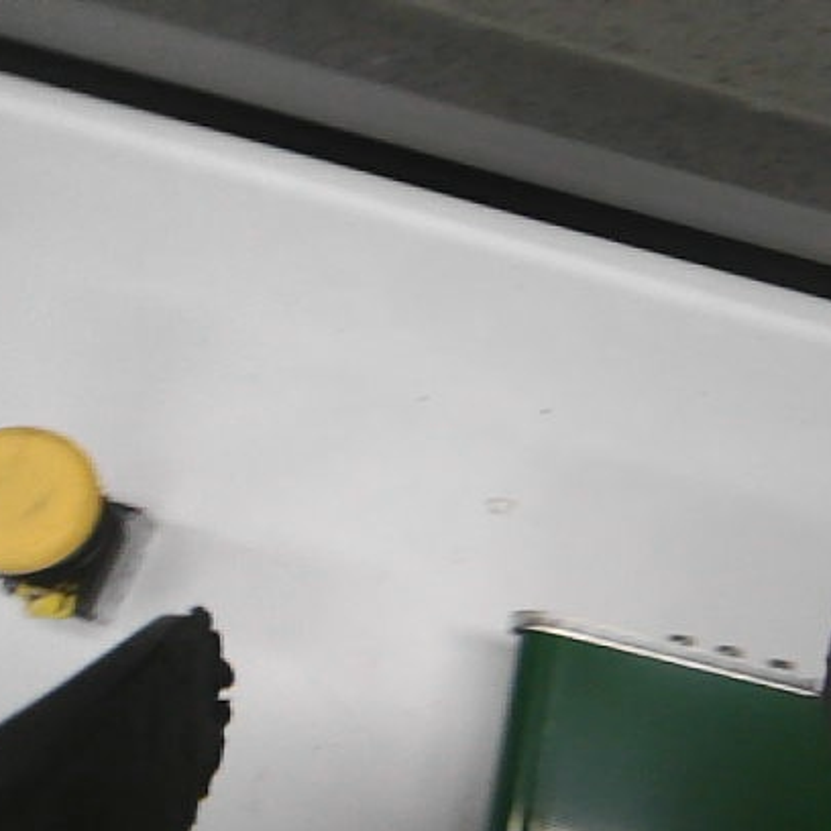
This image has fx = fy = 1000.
L/R offset from the jaws to the yellow button near <19, 497> (m; use signs: + is right)	-0.12
the yellow button near <19, 497> forward offset from the fingertips along the gripper's axis (m)	0.13
